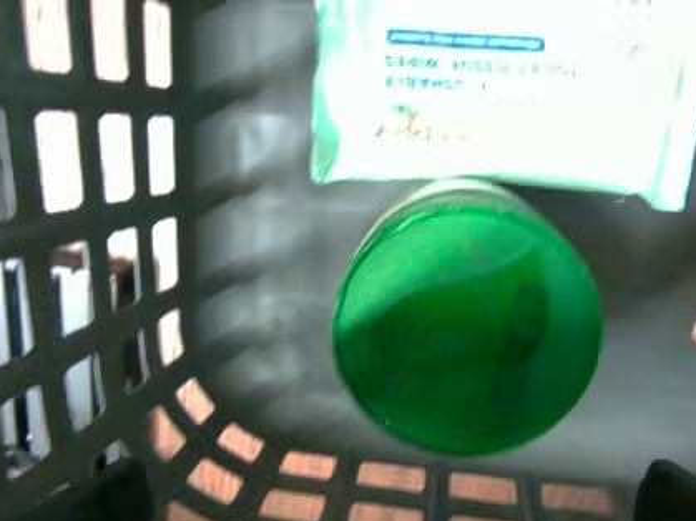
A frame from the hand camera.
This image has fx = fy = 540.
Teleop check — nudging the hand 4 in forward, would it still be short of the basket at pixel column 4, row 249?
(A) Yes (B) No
(B) No
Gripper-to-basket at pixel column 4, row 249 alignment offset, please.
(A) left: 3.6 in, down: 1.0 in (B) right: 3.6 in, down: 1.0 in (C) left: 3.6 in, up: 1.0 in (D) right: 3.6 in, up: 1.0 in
(C) left: 3.6 in, up: 1.0 in
